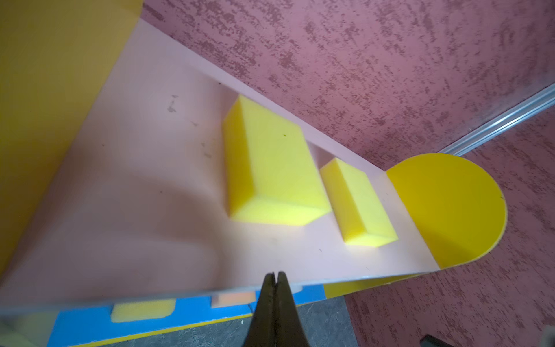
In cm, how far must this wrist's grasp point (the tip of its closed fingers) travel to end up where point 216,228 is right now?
4.4

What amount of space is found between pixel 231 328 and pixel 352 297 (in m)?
0.542

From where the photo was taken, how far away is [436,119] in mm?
508

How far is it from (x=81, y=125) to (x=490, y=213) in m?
0.500

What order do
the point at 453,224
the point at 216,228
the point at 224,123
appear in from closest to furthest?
the point at 216,228, the point at 224,123, the point at 453,224

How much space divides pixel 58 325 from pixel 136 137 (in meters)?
0.273

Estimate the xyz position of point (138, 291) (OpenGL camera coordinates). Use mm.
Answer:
(-56, -45, -79)

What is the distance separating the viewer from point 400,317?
2.138 ft

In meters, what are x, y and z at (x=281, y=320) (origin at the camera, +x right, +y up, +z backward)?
(0.002, -0.047, -0.066)

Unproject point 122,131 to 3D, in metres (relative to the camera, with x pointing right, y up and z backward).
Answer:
(-0.085, 0.021, -0.108)

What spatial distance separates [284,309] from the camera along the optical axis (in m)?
0.070

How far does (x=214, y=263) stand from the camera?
10.4 cm

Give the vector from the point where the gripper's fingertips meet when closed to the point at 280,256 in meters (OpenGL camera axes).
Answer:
(0.004, -0.003, -0.040)

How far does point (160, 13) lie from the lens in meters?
0.247

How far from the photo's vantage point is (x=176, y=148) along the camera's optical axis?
0.408 feet

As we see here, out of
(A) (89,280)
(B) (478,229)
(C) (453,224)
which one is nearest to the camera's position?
(A) (89,280)

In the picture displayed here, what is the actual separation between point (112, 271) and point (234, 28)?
0.974ft

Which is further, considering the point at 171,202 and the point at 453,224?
the point at 453,224

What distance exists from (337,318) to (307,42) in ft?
2.544

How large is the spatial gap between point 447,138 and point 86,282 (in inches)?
31.90

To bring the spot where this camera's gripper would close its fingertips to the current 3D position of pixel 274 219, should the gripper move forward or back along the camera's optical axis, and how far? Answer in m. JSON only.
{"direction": "forward", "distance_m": 0.044}

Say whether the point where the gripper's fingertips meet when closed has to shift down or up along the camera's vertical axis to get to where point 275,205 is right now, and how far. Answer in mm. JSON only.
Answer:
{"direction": "up", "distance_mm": 32}

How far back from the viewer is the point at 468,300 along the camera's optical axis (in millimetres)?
543

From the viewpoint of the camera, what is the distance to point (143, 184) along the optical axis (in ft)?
0.331

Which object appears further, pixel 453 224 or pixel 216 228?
pixel 453 224

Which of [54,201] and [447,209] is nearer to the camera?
[54,201]

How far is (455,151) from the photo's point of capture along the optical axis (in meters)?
0.630
